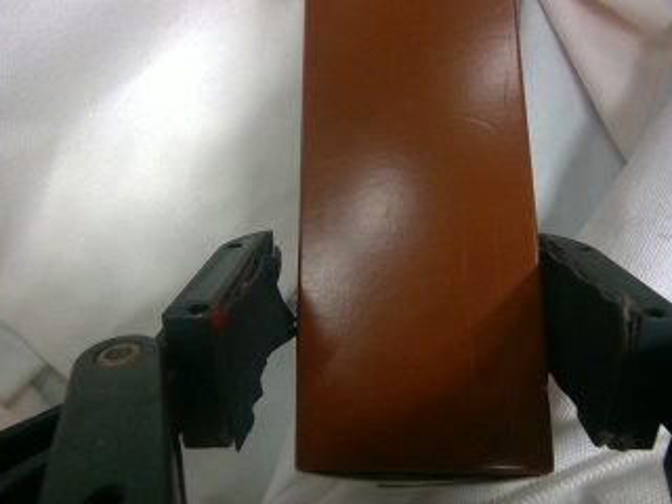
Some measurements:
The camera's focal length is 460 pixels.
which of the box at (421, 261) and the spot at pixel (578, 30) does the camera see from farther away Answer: Looks like the spot at pixel (578, 30).
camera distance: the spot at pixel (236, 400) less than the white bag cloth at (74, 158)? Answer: Yes.
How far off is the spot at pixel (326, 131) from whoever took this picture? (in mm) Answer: Approximately 92 mm.
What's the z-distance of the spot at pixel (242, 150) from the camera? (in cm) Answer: It's about 16.5 cm away.
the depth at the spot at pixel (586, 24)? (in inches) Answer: Its depth is about 6.2 in.
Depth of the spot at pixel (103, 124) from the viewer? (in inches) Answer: Maybe 6.3 in.
